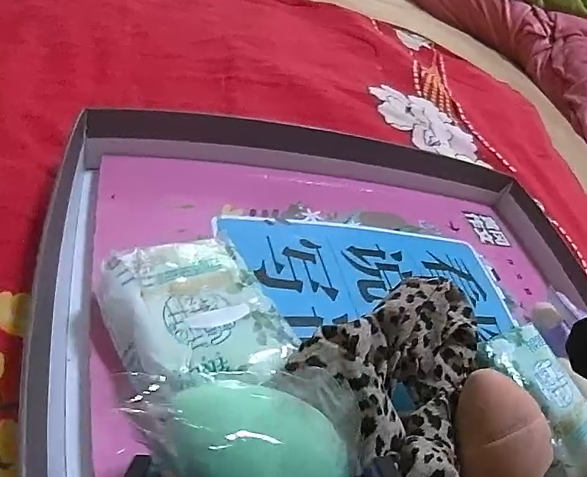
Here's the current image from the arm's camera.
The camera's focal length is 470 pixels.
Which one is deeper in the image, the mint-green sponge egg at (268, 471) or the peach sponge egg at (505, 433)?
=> the peach sponge egg
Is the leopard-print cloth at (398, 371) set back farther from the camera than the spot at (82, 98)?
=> no
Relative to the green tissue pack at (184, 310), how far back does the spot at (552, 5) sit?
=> 69.2cm
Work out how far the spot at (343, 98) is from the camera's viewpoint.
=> 37.9cm
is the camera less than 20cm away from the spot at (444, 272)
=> no
